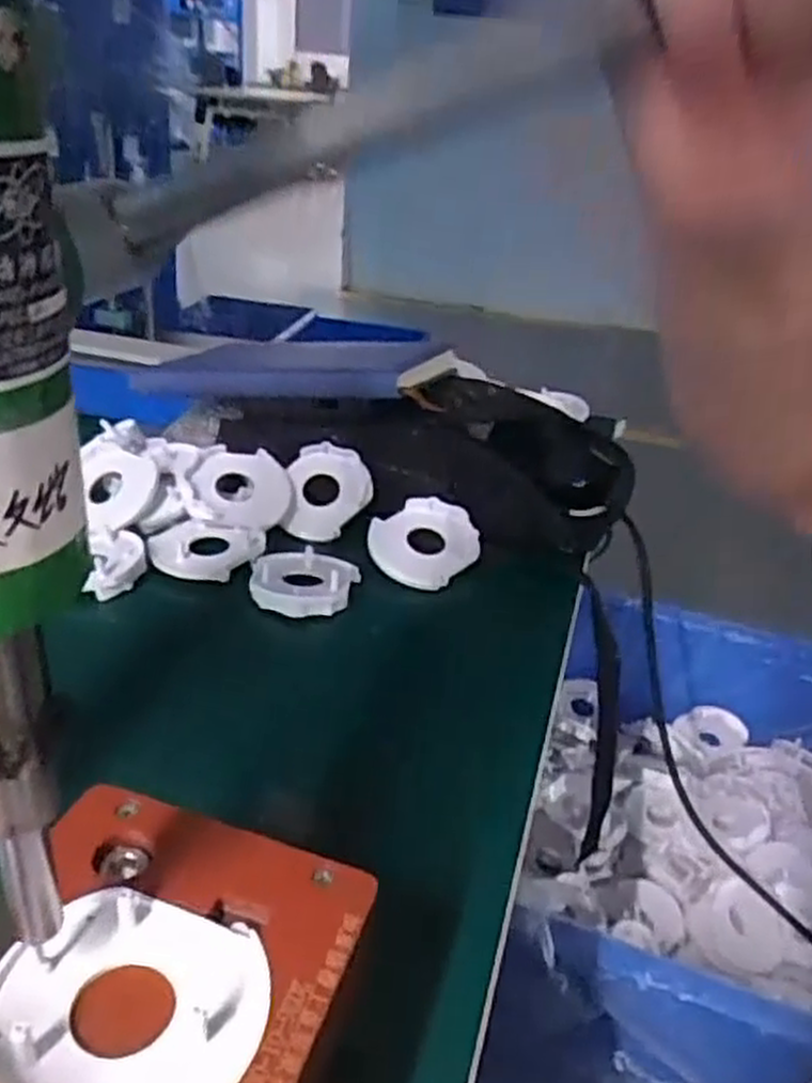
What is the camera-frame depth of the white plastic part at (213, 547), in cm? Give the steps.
Edge pixels: (147, 539), (258, 557)
Real size parallel to the image plane ≈ 6.9 cm
Size in the image = √((258 − 147)² + (557 − 539)²) = 112 px
Focal length ≈ 850 px
Distance = focal length × real size / size in the image = 850 × 6.9 / 112 = 52.4 cm
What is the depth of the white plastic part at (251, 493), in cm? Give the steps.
Edge pixels: (191, 486), (291, 486)
Real size parallel to the image plane ≈ 6.6 cm
Size in the image = 291 − 191 = 100 px
Distance = focal length × real size / size in the image = 850 × 6.6 / 100 = 56.1 cm
